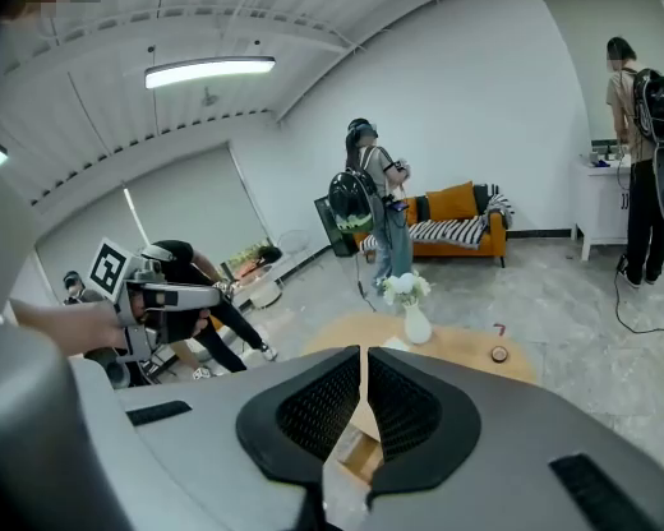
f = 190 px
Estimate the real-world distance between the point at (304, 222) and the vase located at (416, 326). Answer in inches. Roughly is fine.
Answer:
Around 126 in
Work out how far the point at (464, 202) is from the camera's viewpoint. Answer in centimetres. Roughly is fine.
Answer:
Around 164 cm
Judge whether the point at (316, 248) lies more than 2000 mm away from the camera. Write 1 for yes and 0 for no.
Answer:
1
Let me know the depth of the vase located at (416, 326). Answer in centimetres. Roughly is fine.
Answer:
Around 67 cm
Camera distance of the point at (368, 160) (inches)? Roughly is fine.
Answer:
Around 48 in
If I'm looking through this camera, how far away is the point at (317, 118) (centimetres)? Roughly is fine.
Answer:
Around 256 cm
